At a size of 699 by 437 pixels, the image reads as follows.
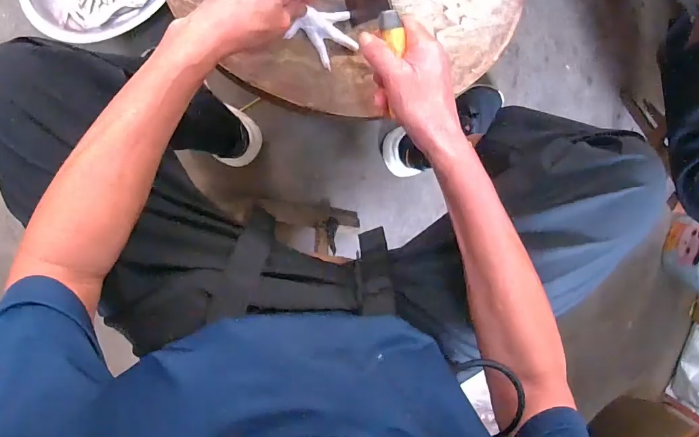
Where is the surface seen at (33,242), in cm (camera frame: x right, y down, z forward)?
(-22.0, 2.4, 23.2)

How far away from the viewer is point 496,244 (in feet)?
1.08

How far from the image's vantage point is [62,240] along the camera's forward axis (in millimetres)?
242

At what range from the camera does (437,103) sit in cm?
33.0

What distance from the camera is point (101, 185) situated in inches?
10.08

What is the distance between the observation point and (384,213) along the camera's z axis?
0.81m

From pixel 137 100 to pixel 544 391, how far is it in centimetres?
39.7

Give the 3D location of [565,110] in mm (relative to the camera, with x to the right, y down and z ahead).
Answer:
(524, -232, 869)

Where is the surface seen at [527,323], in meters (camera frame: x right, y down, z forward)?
(0.151, 0.090, 0.320)

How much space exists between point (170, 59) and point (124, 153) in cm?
7.9

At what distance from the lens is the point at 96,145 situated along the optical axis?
0.826 feet

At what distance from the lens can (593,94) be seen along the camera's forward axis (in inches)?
35.10

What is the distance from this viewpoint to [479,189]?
13.14 inches

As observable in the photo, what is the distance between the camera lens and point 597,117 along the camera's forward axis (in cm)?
90.2
